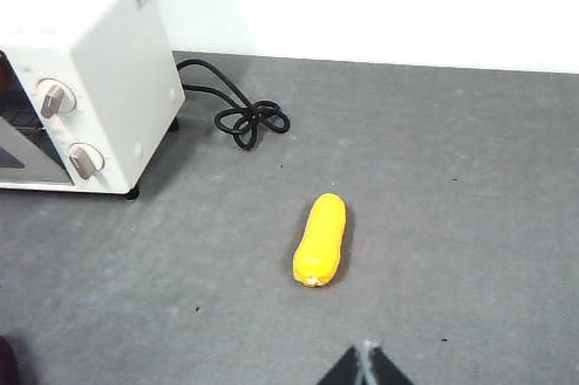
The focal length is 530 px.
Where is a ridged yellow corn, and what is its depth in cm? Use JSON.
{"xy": [318, 253], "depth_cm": 52.6}
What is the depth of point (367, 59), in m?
0.858
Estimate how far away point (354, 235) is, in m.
0.595
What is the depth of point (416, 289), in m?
0.543
